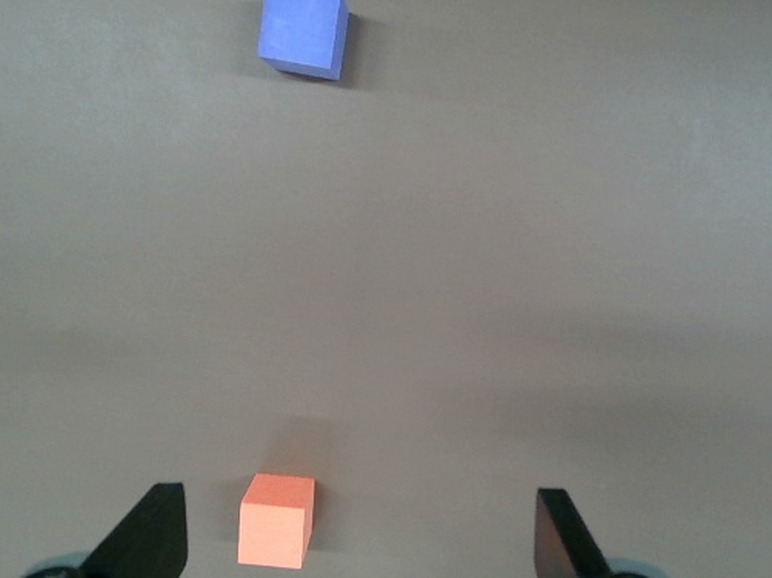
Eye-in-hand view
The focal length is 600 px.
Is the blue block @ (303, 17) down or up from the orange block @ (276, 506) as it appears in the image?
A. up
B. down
A. up
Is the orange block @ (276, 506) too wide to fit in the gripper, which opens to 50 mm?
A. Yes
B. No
A. Yes
